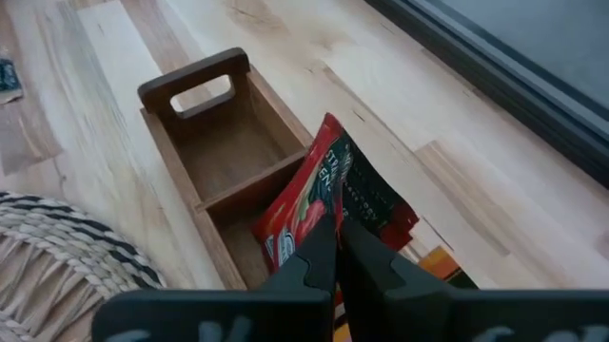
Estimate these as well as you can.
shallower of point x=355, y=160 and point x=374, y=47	point x=355, y=160
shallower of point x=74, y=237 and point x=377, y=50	point x=74, y=237
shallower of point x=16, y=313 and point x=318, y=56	point x=16, y=313
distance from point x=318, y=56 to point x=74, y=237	0.24 m
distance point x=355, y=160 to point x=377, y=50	0.20 m
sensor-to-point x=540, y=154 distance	0.23 m
